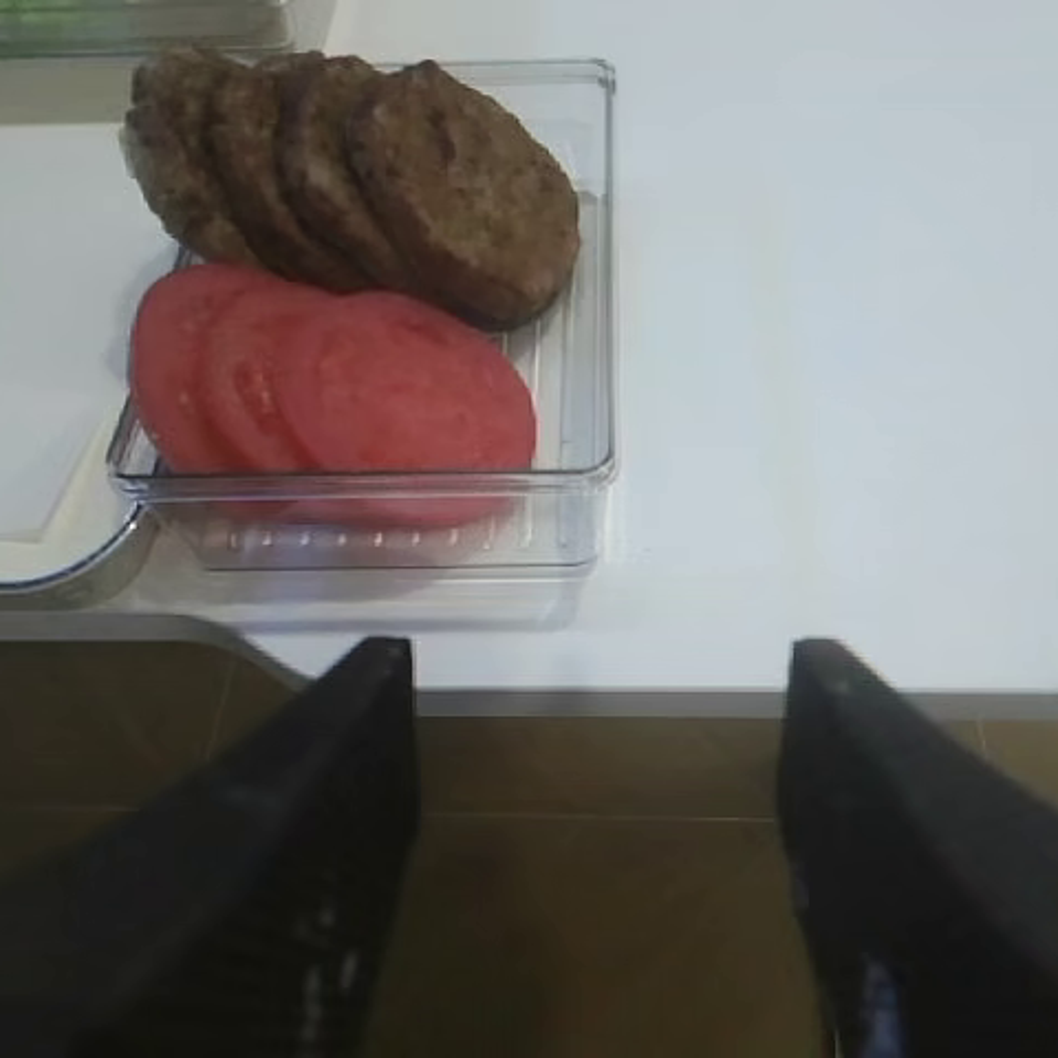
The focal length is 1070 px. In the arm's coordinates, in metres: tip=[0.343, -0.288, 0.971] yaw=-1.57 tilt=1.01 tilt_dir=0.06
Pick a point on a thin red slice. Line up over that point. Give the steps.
Thin red slice: pixel (184, 303)
Spot straight below the gripper: (649, 1001)
Gap right in the image: about -0.124 m
Gap up in the image: about 0.169 m
Image right, in the arm's axes = (cos(yaw), sin(yaw)) = (cos(-1.57), sin(-1.57)) = (0.001, -1.000)
Image up, in the arm's axes = (-sin(yaw), cos(yaw)) = (1.000, 0.001)
Move = gap right * image right + gap up * image up = -0.124 * (0.001, -1.000) + 0.169 * (1.000, 0.001) = (0.169, 0.124) m
Target = tip + move = (0.343, -0.288) + (0.169, 0.124) = (0.512, -0.164) m
Distance to move = sqrt(0.169^2 + 0.124^2) = 0.210 m
Lined up to begin with (within 0.02 m)? 0.210 >= 0.02, so no
